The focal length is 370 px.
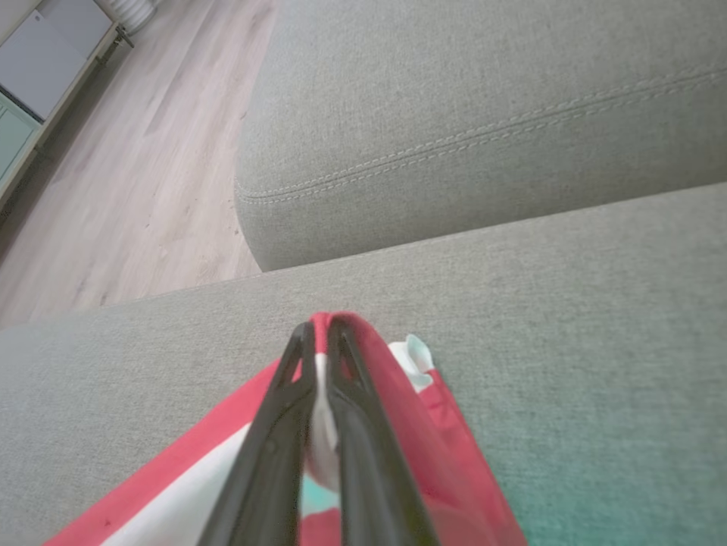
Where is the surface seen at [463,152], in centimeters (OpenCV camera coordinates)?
(6.6, -8.0, 26.7)

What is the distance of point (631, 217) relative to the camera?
153mm

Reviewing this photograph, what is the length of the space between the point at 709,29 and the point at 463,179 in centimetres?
14.2

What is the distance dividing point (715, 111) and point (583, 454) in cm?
22.2

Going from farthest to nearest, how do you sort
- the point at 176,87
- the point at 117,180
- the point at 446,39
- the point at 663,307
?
1. the point at 176,87
2. the point at 117,180
3. the point at 446,39
4. the point at 663,307

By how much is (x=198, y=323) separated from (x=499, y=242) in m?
0.17

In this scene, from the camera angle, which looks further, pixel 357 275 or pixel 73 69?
pixel 73 69

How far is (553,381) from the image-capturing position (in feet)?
0.40

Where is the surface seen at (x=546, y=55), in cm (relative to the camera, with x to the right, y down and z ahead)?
(10.9, -13.0, 24.5)

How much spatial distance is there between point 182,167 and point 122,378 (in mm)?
1108

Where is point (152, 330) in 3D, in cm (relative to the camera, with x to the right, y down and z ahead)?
(-14.2, 3.8, 23.4)

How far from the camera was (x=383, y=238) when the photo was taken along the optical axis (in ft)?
1.01

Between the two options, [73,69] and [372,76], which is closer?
[372,76]

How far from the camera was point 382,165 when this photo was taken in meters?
0.28

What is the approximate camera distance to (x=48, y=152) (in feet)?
6.62

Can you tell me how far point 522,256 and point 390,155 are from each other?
6.05 inches

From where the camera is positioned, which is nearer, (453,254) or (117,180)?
(453,254)

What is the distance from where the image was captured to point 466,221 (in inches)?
11.31

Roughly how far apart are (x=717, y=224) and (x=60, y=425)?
0.33m

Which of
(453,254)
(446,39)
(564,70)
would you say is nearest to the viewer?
(453,254)

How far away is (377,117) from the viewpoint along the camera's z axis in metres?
0.28

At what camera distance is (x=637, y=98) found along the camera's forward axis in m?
0.23

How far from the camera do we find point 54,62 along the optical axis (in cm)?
179.5
